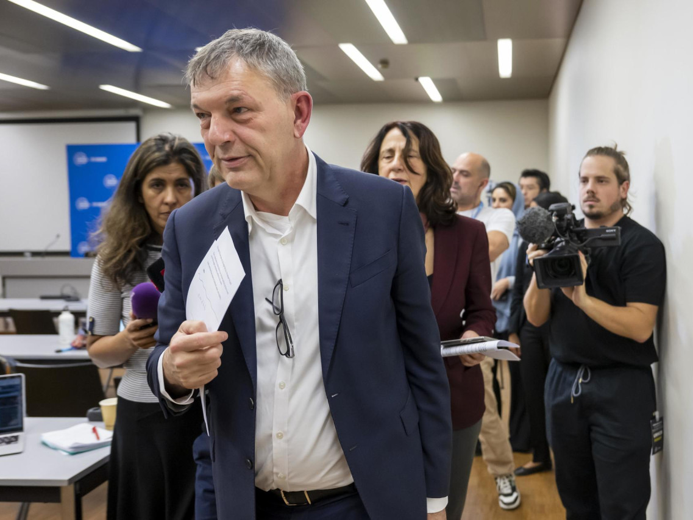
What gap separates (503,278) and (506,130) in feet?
22.8

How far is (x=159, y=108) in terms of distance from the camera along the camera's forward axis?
11.3 meters

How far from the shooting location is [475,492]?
373 centimetres

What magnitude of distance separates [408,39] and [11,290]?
7269 mm

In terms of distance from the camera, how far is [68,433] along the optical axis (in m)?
2.34

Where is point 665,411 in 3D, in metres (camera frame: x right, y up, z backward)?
(1.21, -0.58, -2.38)

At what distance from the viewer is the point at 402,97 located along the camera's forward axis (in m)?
10.3

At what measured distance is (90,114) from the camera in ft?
37.3

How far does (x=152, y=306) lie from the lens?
1.71 metres

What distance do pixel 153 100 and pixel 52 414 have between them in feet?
26.7

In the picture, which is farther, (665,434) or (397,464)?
(665,434)

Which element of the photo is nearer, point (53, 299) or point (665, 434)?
point (665, 434)

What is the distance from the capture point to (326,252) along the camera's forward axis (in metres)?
1.20

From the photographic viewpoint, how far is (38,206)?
11396 mm

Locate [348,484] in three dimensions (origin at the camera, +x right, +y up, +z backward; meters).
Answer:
(0.00, -0.44, -1.25)

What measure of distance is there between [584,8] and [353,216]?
191 inches

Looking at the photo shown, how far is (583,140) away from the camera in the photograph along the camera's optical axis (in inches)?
210

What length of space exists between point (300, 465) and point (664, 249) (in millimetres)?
1693

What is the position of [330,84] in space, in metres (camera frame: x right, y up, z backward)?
(-0.23, 2.54, -9.20)

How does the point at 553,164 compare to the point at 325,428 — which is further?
the point at 553,164

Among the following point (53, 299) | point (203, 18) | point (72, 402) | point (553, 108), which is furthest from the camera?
point (553, 108)

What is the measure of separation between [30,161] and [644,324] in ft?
38.0

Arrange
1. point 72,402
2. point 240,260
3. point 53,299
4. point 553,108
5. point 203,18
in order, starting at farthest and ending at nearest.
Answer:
1. point 553,108
2. point 53,299
3. point 203,18
4. point 72,402
5. point 240,260
